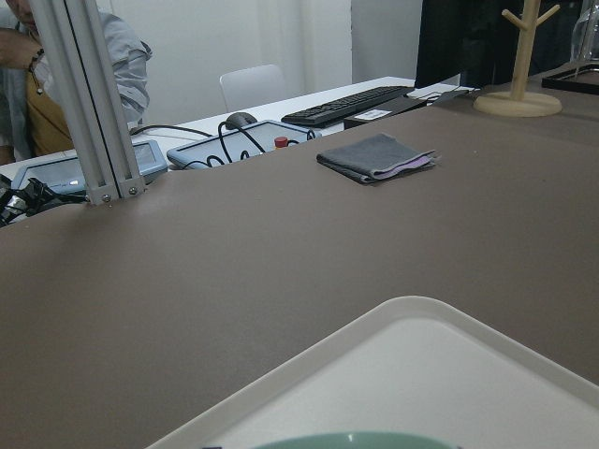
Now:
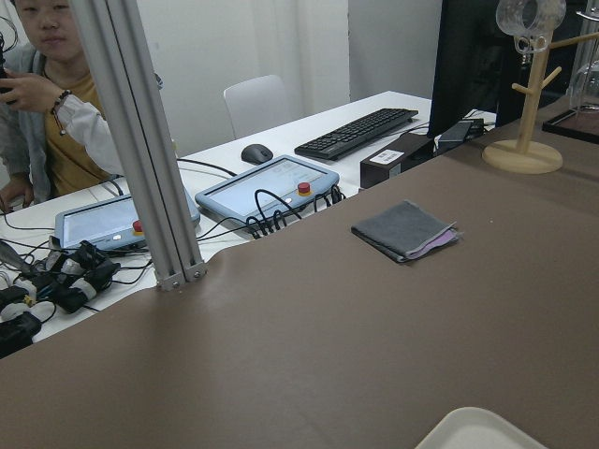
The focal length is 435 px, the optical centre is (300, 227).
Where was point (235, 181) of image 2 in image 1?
[211, 140]
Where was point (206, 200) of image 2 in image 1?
[178, 155]
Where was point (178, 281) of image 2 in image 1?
[109, 194]
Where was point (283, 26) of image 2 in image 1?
[287, 23]
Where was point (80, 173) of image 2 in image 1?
[58, 137]
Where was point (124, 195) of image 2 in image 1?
hidden
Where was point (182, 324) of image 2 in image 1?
[102, 231]
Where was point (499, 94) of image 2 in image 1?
[496, 57]
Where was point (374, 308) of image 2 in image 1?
[326, 218]
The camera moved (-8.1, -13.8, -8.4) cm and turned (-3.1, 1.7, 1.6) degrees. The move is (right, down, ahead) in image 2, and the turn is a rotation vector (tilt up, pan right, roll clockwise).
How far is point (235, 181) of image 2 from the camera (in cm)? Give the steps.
In image 1: (211, 140)
Lens distortion: small
Corrected for the turn = (211, 140) rotated by (3.1, -1.7, -1.6) degrees = (193, 117)
Parallax in y = 117 - 181 = -64 px
Pixels from centre = 117 - 227 = -110 px
Depth = (focal length * move down - pixels from centre * move ahead) / parallax = (435 * (-13.8) - (-110) * (-8.4)) / (-64) = (-6003 - 924) / (-64) = -6927 / (-64) = 108.2 cm
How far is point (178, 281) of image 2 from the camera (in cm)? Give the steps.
In image 1: (109, 194)
Lens distortion: small
Corrected for the turn = (109, 194) rotated by (3.1, -1.7, -1.6) degrees = (91, 175)
Parallax in y = 175 - 281 = -106 px
Pixels from centre = 175 - 227 = -52 px
Depth = (focal length * move down - pixels from centre * move ahead) / parallax = (435 * (-13.8) - (-52) * (-8.4)) / (-106) = (-6003 - 436.8) / (-106) = -6439.8 / (-106) = 60.8 cm
